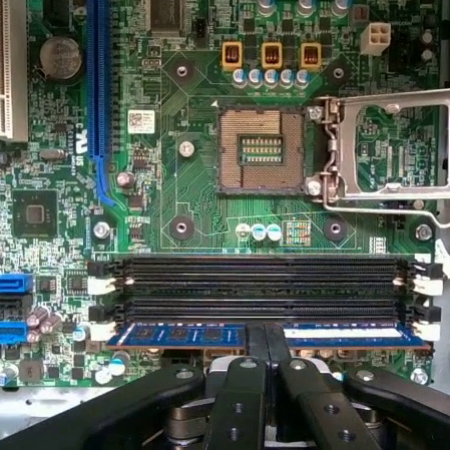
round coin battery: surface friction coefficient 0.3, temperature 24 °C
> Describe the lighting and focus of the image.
evenly lit, mostly sharp, slightly grainy
> How wide must the gripper open to fit around the open socket at pixel [261, 148] (meters)?
0.040 m.
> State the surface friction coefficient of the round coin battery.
The coin battery's surface friction coefficient is 0.3.
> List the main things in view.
green circuit board, CPU socket, memory slots, blue RAM stick, black gripper
> What's the camera depth reading for the open socket at pixel [261, 148] (meters)?
0.191 m.
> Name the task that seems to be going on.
installing or removing a memory module
